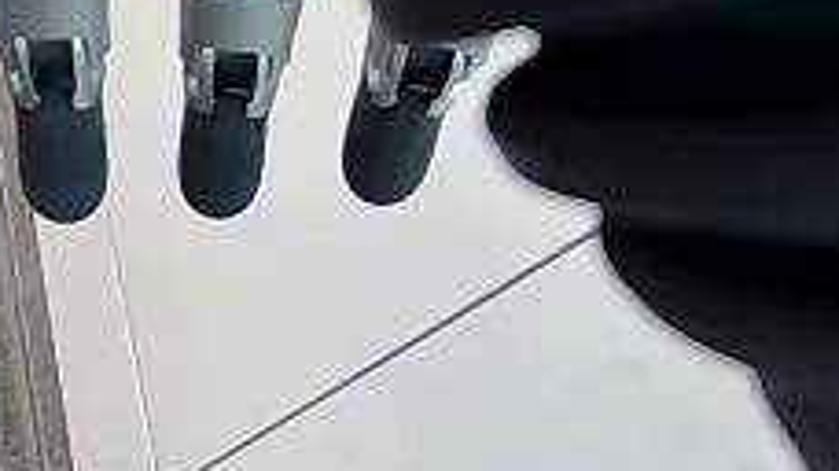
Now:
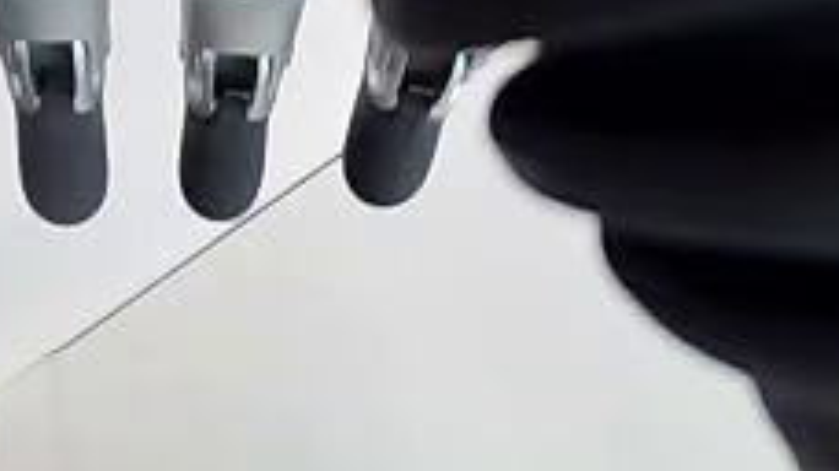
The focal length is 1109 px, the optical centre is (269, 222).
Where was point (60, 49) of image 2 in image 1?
on the gripper
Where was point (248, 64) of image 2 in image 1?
on the gripper
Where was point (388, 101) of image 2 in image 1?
on the gripper
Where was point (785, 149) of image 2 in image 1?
on the gripper
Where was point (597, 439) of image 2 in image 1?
out of view
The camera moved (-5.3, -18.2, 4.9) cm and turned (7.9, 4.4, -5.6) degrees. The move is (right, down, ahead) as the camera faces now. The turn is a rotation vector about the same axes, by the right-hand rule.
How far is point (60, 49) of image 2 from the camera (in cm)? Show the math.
In image 1: it moves with the camera, so can't triangulate
Depth ≈ 14.5 cm
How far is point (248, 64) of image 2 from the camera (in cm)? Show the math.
In image 1: it moves with the camera, so can't triangulate
Depth ≈ 15.2 cm
